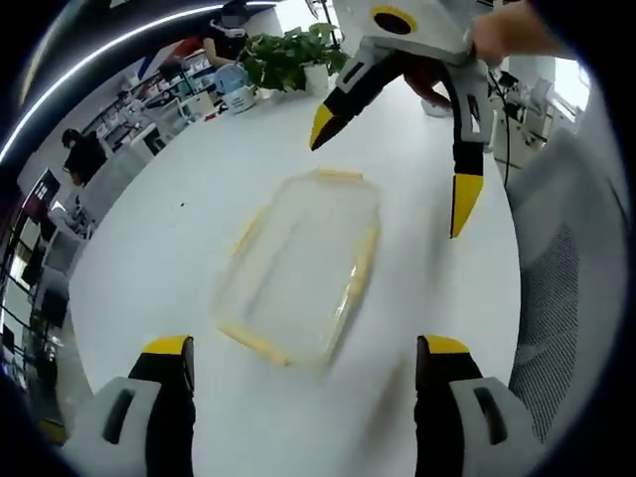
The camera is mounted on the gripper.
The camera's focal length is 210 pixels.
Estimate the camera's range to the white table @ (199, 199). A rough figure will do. I'd estimate 38cm.
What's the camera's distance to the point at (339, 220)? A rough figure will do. Depth: 27cm.
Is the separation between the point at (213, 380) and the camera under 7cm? No.
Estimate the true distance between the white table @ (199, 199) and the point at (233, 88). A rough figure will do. Straight line: 55cm.
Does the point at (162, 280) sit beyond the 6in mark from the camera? Yes.
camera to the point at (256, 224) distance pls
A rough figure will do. 30cm or so.
